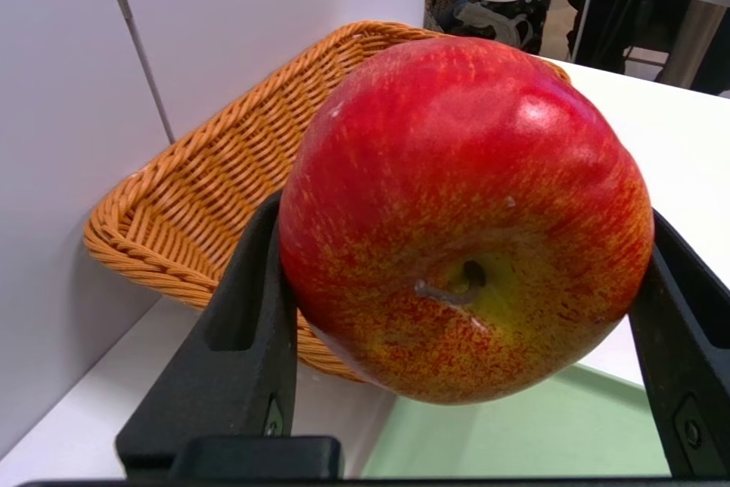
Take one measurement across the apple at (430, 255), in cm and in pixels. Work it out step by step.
Actual span ≈ 6.9 cm
Endpoints: (339, 357), (579, 92)
Span in pixels = √((579 − 339)² + (357 − 92)²) = 358 px
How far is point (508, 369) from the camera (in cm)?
10.1
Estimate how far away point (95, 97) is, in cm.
22.9
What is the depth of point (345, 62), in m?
0.405
